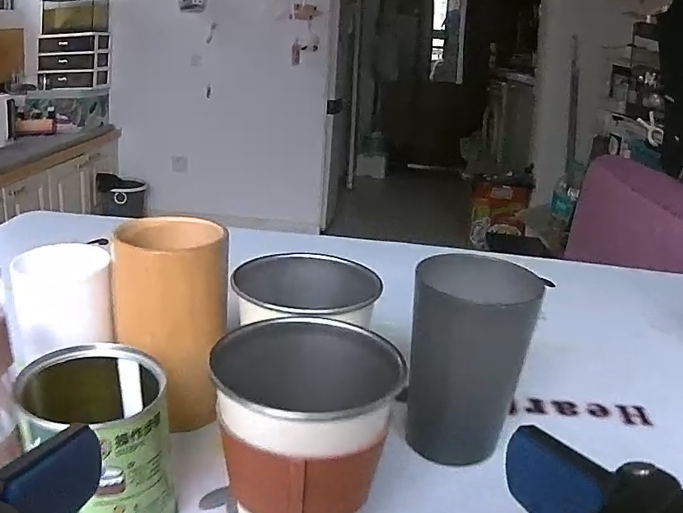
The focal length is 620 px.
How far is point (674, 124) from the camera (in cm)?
117.6
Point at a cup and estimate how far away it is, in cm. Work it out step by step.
Position in the image: (306, 390)
Edge pixels: (224, 455), (387, 428)
Size in pixels = √((387 − 224)² + (455 − 428)²) = 165 px
Physical size ≈ 6.9 cm
Depth = focal length × physical size ÷ size in pixels = 620 × 6.9 ÷ 165 = 25.9 cm
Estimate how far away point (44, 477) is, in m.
0.110
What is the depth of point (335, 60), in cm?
284.6
